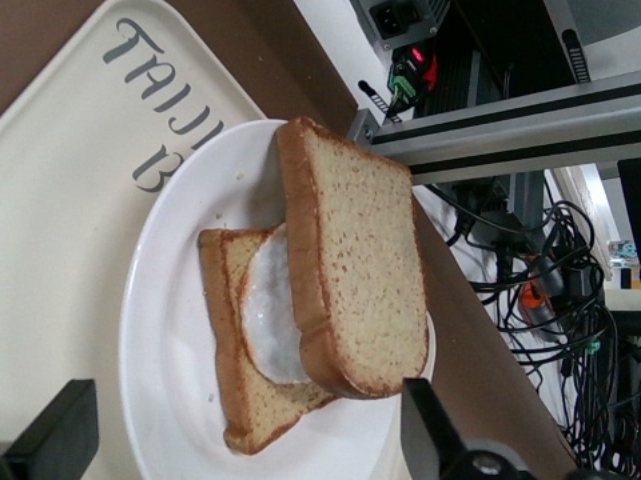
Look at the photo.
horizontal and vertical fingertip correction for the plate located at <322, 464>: Right 1.3 inches; down 4.6 inches
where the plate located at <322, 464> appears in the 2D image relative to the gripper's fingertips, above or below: Below
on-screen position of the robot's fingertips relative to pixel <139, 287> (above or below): Below
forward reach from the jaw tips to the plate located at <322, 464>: 5.6 inches
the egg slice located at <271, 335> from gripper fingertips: 4.1 inches
